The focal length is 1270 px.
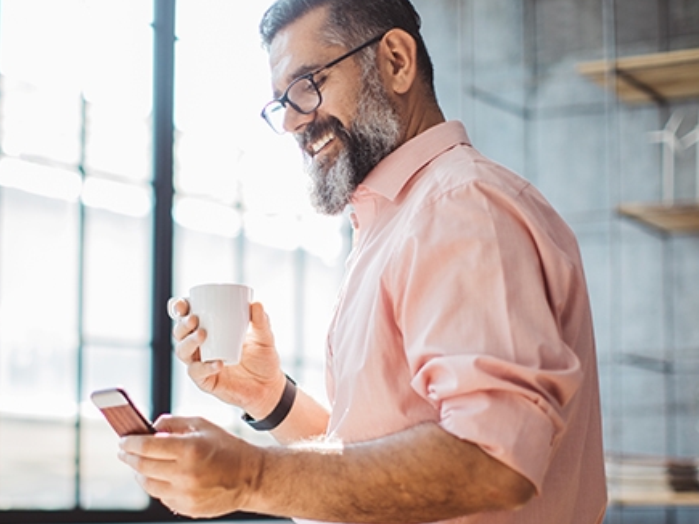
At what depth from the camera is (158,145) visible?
4108 millimetres

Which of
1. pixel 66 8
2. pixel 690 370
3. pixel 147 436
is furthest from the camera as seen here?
pixel 690 370

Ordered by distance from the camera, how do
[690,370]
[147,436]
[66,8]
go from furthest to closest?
[690,370] → [66,8] → [147,436]

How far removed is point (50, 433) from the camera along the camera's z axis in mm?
4390

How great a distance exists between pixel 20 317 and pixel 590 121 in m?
2.22

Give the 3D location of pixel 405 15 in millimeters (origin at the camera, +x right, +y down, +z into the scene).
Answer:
(80, -352, 1831)

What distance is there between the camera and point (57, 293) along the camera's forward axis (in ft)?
13.2

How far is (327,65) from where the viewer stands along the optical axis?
5.82 ft

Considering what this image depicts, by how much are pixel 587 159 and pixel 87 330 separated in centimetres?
200

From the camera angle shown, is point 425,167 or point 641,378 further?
point 641,378

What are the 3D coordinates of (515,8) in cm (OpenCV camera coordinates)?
(64, -98, 499)

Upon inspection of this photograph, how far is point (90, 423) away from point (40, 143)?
0.98 meters

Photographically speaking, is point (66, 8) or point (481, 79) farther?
point (481, 79)

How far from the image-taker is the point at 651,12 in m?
4.73

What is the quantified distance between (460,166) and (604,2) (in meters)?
3.46

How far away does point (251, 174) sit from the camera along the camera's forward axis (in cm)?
457

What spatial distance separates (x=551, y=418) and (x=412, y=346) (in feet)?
0.58

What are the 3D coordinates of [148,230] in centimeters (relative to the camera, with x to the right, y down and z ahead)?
(-65, -10, 411)

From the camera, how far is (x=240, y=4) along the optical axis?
4.51 meters

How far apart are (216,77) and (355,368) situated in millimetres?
2981

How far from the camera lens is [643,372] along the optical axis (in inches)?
184

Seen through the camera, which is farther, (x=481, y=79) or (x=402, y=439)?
(x=481, y=79)

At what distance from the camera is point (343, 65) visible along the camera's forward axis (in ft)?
5.80
